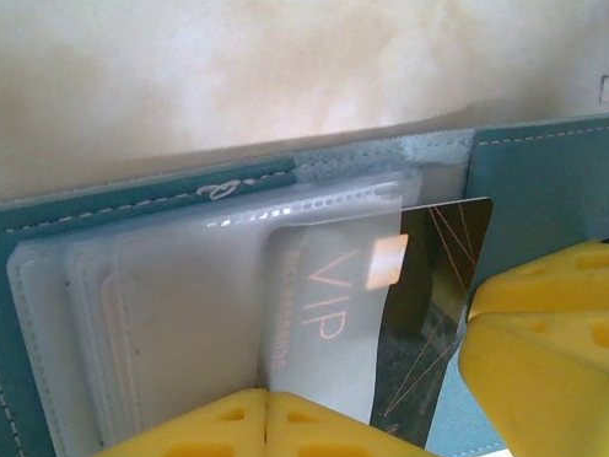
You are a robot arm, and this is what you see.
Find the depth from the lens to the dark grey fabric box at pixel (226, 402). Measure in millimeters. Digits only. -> No dark grey fabric box in this image.
